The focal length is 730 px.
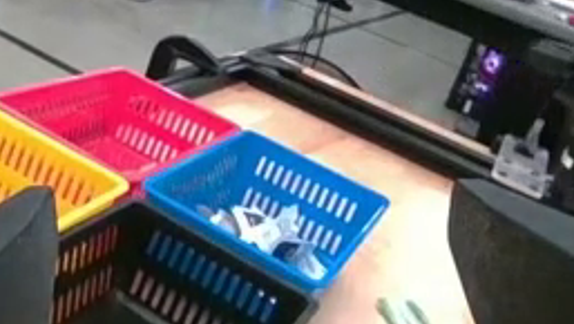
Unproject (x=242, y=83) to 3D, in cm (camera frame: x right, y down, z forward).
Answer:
(-5.1, -8.7, 79.7)

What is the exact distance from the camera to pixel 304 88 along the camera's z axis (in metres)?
0.82

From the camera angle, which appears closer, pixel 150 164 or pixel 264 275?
pixel 264 275

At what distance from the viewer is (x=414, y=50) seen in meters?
4.02

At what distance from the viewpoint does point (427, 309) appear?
19.98 inches

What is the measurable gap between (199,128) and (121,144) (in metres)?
0.07

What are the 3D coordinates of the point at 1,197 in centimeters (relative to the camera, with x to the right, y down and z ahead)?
(-16.5, 2.1, 40.4)

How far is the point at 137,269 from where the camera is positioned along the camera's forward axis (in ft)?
1.27

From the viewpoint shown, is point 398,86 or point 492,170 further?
point 398,86

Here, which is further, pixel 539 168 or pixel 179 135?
pixel 539 168

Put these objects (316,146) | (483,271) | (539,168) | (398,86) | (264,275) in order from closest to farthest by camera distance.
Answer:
(483,271)
(264,275)
(316,146)
(539,168)
(398,86)

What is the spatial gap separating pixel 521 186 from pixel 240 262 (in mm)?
454

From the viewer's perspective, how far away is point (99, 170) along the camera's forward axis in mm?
383

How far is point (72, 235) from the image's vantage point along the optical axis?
0.33m

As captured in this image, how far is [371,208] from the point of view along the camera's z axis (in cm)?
49.8

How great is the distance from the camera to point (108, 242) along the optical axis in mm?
364

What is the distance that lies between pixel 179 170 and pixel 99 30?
2.87 metres

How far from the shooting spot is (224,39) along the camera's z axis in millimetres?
3626

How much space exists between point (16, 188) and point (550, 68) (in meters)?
0.37

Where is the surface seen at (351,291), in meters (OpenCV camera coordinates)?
(0.040, 0.083, 0.495)

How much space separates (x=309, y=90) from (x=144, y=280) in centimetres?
46.5

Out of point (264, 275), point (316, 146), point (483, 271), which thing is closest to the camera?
point (483, 271)

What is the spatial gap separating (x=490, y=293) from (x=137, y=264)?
307 millimetres
